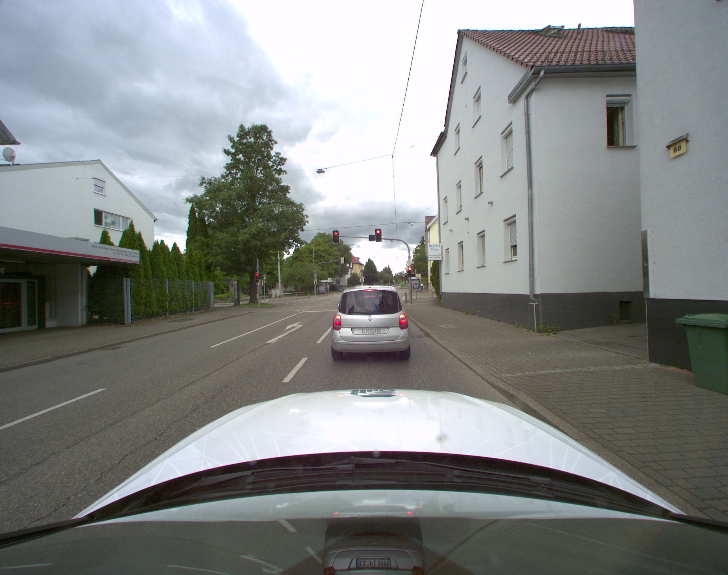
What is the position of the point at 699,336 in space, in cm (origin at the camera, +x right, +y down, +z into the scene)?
(411, 62, 338)

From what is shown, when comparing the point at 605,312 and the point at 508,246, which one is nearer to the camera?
the point at 605,312

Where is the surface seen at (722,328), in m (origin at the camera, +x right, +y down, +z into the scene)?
(4.22, 0.51, 3.25)

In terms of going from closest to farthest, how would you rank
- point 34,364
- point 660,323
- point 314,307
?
1. point 660,323
2. point 34,364
3. point 314,307

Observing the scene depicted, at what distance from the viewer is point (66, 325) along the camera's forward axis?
40.7 ft

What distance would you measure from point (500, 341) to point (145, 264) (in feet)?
53.7

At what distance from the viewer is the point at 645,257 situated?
455cm

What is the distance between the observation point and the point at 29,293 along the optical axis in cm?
1154

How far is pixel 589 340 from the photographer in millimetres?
6144

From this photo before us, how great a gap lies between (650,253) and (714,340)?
1768 millimetres

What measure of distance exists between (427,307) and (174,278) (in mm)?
15179

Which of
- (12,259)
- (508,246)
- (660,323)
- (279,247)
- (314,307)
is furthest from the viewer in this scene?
(279,247)

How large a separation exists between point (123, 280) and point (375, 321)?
13.9m

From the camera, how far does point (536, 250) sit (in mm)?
7586

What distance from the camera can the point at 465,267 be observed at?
42.3ft

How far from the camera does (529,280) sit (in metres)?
7.78

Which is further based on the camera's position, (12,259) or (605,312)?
(12,259)

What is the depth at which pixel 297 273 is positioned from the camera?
166 feet

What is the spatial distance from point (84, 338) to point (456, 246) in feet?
51.1

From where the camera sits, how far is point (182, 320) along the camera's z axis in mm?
14108

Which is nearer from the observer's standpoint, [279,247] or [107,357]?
[107,357]

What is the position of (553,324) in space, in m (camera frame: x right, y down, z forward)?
(5.05, 1.06, 7.48)

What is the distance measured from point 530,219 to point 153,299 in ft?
56.5
